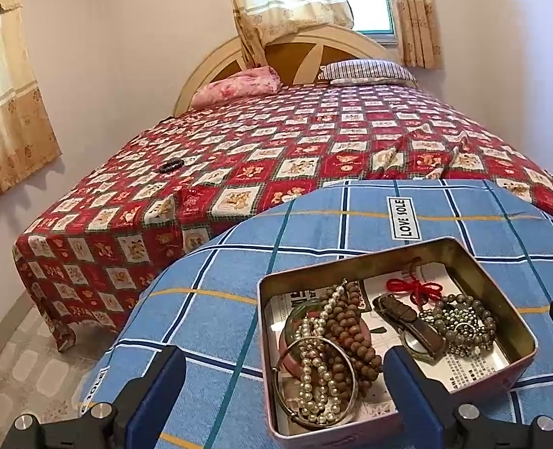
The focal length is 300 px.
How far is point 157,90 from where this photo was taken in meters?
2.36

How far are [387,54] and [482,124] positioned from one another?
0.98 m

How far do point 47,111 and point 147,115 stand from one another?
102.5 cm

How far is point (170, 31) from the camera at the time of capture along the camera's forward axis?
2.07m

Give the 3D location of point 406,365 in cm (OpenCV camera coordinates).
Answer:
(4.6, 4.8, 9.0)

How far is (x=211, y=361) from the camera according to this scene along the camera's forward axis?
0.24 meters

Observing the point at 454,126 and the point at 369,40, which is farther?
the point at 369,40

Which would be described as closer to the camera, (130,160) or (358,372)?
(358,372)

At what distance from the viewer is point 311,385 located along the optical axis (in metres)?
0.19

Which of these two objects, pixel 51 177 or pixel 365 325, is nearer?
pixel 365 325

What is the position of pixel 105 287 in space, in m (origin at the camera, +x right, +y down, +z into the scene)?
(-0.488, 0.163, 0.741)

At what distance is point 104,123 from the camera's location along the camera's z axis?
7.166 ft

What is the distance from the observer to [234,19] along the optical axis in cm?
192.8

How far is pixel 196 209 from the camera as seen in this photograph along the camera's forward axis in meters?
0.56

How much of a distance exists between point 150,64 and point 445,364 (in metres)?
2.85

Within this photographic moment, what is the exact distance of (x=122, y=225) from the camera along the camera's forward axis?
0.60 m

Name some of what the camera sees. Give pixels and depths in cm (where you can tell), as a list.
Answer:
- pearl necklace [316, 381]
- open pink tin [358, 262]: 27.1 cm
- wooden bead bracelet [353, 337]
- blue checked cloth [231, 420]: 19.0 cm
- grey-green bead bracelet [465, 327]
- small dark bracelet [171, 166]

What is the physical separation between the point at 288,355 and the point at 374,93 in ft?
5.03
